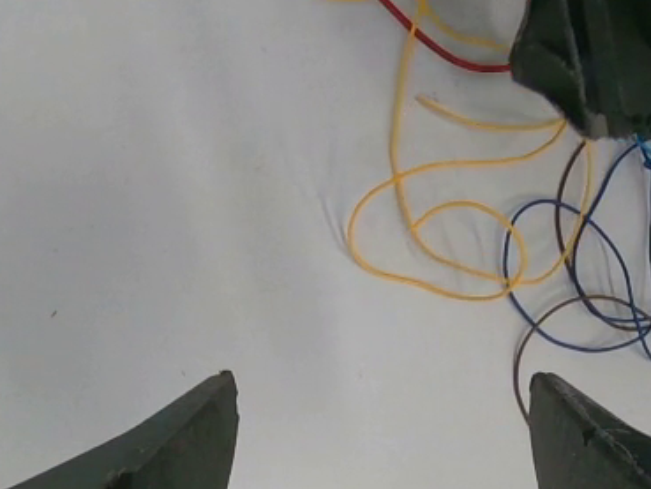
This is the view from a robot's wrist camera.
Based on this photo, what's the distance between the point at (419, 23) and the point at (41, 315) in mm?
Between the point at (419, 23) and the point at (41, 315), the distance is 205 millimetres.

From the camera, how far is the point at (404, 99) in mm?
The depth at the point at (404, 99) is 318 millimetres.

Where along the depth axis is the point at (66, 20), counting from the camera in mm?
The camera sees the point at (66, 20) at a depth of 290 millimetres.

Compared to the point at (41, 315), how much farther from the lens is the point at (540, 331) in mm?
The extra depth of the point at (540, 331) over the point at (41, 315) is 43 millimetres.

